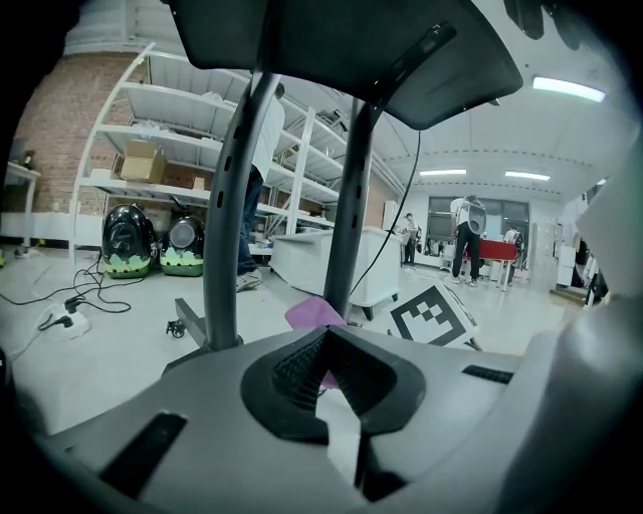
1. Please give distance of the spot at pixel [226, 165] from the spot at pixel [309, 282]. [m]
0.807 m.
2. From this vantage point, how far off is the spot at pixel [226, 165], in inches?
6.6 in.
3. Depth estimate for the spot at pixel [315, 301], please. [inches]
8.8 in.
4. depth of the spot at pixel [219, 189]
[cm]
16.9 cm.
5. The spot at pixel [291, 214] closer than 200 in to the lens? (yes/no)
Yes.
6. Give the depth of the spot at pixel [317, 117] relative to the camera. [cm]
218.6 cm.
